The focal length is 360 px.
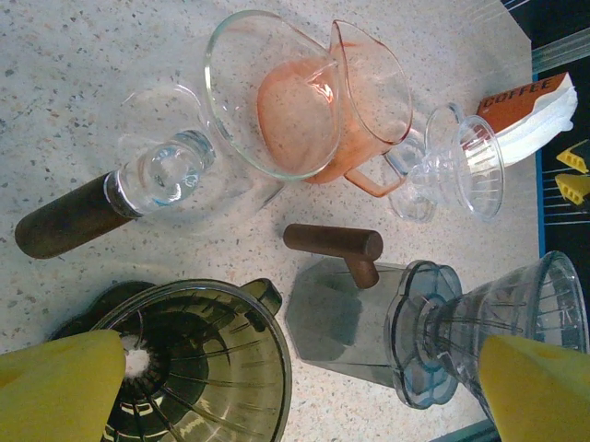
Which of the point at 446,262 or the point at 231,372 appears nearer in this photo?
the point at 231,372

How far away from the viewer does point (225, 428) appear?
7.31 inches

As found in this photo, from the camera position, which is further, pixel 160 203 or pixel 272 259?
pixel 272 259

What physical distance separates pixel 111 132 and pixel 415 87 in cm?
35.9

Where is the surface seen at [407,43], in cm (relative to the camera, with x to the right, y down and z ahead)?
(13.9, -21.7, 43.6)

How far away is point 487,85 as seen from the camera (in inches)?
22.86

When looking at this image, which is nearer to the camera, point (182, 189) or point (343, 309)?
point (182, 189)

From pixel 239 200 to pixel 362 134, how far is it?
10.0 centimetres

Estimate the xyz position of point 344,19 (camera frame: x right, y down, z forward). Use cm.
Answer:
(5.0, -20.4, 36.2)

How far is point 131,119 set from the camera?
222 millimetres

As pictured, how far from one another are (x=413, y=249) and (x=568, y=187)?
0.289m

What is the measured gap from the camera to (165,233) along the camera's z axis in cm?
23.0

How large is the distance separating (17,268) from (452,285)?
263mm

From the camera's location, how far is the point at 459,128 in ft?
1.059

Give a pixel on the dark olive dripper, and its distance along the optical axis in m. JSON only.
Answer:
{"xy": [198, 359], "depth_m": 0.203}

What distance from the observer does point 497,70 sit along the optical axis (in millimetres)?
615

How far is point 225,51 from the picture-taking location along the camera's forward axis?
270 millimetres

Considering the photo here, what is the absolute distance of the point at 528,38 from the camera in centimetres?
74.0
